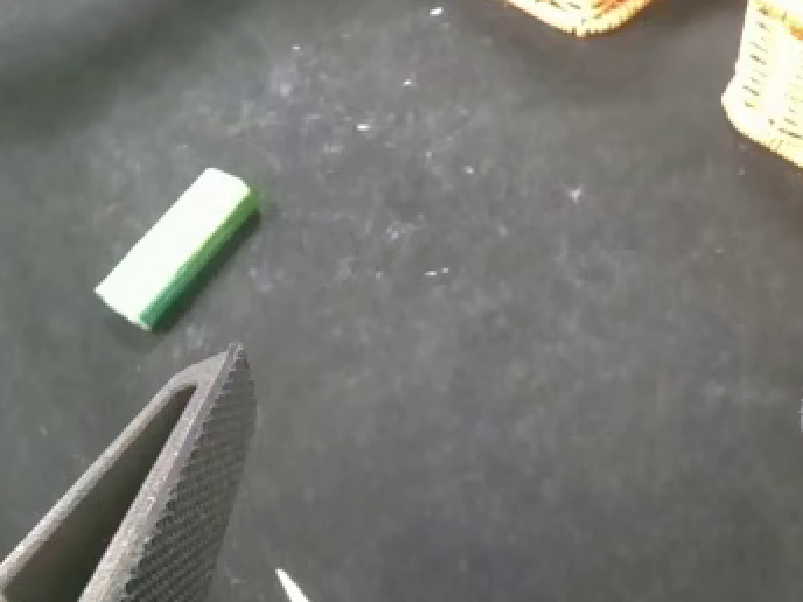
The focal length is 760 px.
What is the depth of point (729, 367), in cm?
29.1
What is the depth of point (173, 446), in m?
0.11
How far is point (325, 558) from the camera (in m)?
0.28
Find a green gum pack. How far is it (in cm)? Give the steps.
Location: (178, 250)
Opposite edges: (121, 315), (243, 180)
Size in pixels = √((243 − 121)² + (315 − 180)²) = 182 px
Actual size ≈ 8.4 cm
Distance from the camera = focal length × actual size ÷ size in pixels = 760 × 8.4 ÷ 182 = 35.1 cm
